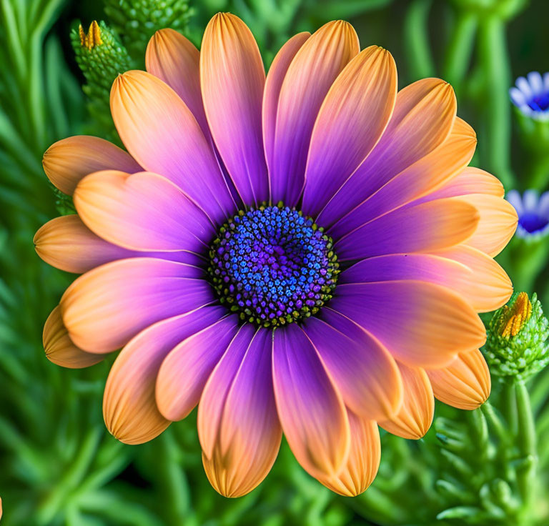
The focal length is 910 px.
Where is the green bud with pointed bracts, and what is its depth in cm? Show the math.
Pixel: (99, 66)
Edge pixels: (95, 21), (108, 132)
Apparent size = sqrt((108 - 95)**2 + (132 - 21)**2) = 112 px
Real size ~ 1.7 cm
Distance from the camera = focal length * real size / apparent size = 910 * 1.7 / 112 = 13.8 cm
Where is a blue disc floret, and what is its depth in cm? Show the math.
Pixel: (272, 265)
Edge pixels: (209, 251), (337, 279)
Apparent size = sqrt((337 - 209)**2 + (279 - 251)**2) = 131 px
Real size ~ 2.0 cm
Distance from the camera = focal length * real size / apparent size = 910 * 2.0 / 131 = 13.9 cm
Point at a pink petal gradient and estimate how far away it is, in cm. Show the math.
Pixel: (236, 103)
Edge pixels: (221, 13), (250, 203)
Apparent size = sqrt((250 - 221)**2 + (203 - 13)**2) = 192 px
Real size ~ 2.8 cm
Distance from the camera = focal length * real size / apparent size = 910 * 2.8 / 192 = 13.3 cm
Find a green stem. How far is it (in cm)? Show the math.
Pixel: (496, 96)
Edge pixels: (492, 16), (506, 186)
Apparent size = sqrt((506 - 492)**2 + (186 - 16)**2) = 171 px
Real size ~ 3.2 cm
Distance from the camera = focal length * real size / apparent size = 910 * 3.2 / 171 = 17.0 cm
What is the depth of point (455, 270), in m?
0.122
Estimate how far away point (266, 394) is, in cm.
12.2
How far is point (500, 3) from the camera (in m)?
0.166
